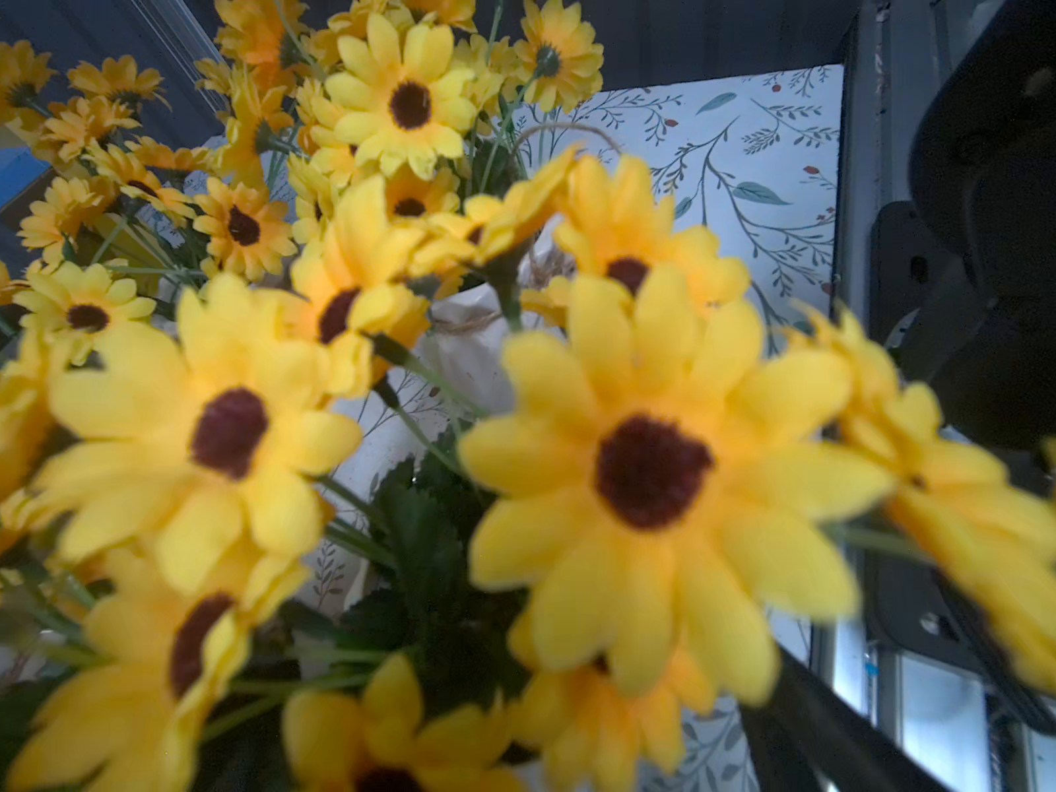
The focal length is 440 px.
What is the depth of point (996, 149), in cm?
9.7
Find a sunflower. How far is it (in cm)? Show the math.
Location: (400, 89)
Opposite edges: (326, 84), (474, 112)
Span in pixels = sqrt((474 - 326)^2 + (112 - 84)^2) = 151 px
Actual span ≈ 4.4 cm
Depth = focal length * actual span / span in pixels = 440 * 4.4 / 151 = 12.8 cm
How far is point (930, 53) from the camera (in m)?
0.282
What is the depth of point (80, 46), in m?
0.484
